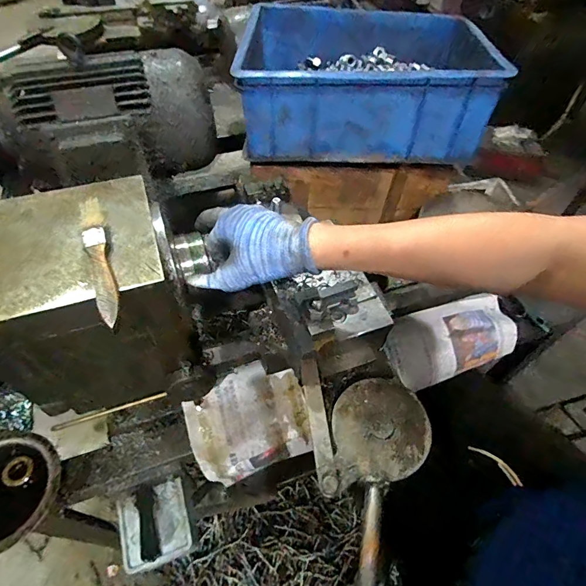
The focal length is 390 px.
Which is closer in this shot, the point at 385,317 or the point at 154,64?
the point at 385,317

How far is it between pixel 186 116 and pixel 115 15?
790 mm

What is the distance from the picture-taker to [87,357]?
385mm

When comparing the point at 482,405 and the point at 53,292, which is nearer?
the point at 53,292

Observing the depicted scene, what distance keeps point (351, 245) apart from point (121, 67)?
0.498 meters

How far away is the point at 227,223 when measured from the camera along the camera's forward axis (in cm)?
36.1

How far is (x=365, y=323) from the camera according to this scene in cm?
43.4

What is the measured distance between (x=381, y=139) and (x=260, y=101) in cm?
19.7

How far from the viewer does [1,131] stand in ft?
1.912

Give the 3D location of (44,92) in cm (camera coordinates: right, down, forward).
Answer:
(-35.9, -29.0, 55.7)

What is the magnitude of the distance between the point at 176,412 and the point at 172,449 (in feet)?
0.165

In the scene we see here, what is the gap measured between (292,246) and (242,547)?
93.4 cm

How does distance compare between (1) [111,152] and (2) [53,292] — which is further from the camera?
(1) [111,152]

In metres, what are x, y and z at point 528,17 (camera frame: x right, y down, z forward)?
(1.150, -1.344, 1.882)

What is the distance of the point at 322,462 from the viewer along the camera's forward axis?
36.4 cm

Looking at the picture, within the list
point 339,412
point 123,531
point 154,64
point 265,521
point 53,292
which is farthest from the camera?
point 265,521

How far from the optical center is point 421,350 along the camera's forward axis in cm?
61.3

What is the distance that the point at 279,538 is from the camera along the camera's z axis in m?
1.007

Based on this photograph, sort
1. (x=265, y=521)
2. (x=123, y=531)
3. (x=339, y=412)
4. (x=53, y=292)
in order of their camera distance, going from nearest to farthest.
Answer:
(x=53, y=292) < (x=339, y=412) < (x=123, y=531) < (x=265, y=521)

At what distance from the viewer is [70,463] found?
0.529 m

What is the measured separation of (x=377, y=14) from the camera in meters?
0.729

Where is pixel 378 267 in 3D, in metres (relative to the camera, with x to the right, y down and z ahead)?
(0.078, -0.023, 0.353)

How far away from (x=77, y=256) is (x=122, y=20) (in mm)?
1099
